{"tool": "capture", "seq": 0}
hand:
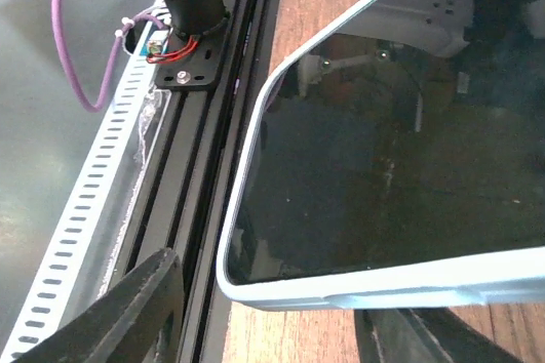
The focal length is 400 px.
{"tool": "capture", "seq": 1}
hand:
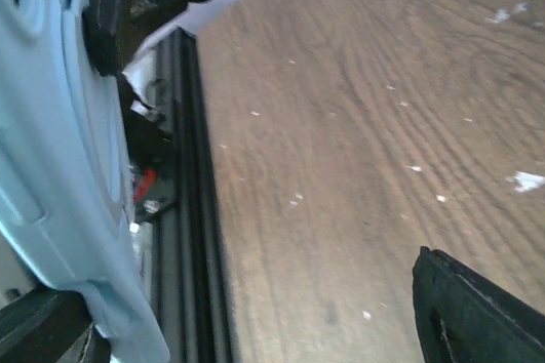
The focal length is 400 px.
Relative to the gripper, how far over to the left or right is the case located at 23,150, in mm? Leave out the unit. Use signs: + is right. -34
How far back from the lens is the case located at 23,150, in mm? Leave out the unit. 55
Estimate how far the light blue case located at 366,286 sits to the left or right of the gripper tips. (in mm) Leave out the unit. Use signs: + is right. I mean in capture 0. 15
